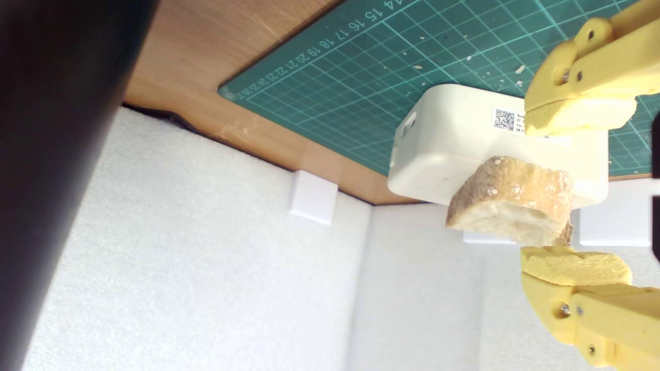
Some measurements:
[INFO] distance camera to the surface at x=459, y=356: 50.0 cm
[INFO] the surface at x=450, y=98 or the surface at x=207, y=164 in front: The surface at x=450, y=98
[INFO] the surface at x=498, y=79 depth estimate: 26.5 cm
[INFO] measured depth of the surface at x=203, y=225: 49.6 cm
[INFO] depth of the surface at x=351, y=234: 65.0 cm
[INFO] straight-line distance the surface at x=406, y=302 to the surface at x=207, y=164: 35.0 cm
